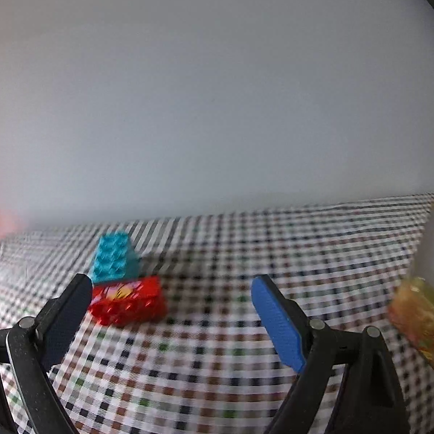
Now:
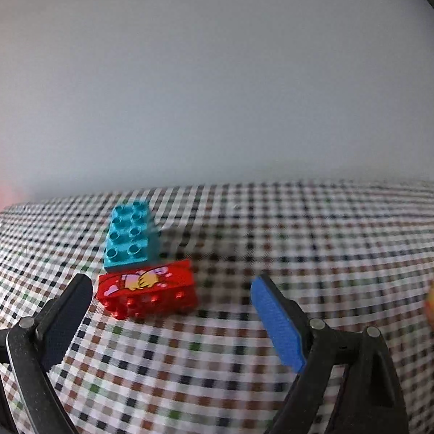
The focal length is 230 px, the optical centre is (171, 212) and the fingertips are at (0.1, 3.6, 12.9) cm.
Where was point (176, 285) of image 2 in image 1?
[145, 295]
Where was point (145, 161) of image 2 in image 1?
[131, 195]
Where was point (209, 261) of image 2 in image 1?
[178, 280]
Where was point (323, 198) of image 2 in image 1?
[286, 223]
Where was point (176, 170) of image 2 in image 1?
[156, 203]
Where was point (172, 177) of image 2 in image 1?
[156, 209]
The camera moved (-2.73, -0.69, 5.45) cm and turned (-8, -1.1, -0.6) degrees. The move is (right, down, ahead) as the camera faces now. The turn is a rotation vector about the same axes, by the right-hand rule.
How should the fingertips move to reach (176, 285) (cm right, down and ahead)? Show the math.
Match in image 1: (145, 295)
Lens distortion: too large to triangulate
Depth ~ 18.0 cm
Right of the camera ~ 0.4 cm
Down from the camera ~ 5.9 cm
Offset = (right, down, depth) - fingertips = (0.4, 5.9, 18.0) - (0.1, 3.6, 12.9) = (0.3, 2.3, 5.1) cm
Would the fingertips close on that exact spot? no
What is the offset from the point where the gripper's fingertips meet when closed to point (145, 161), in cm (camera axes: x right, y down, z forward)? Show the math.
Match in image 1: (131, 195)
Lens distortion: too large to triangulate
Depth ~ 35.8 cm
Right of the camera ~ -4.0 cm
Down from the camera ~ -8.1 cm
Offset = (right, down, depth) - fingertips = (-4.0, -8.1, 35.8) - (0.1, 3.6, 12.9) = (-4.1, -11.7, 22.9) cm
Would the fingertips close on that exact spot? no
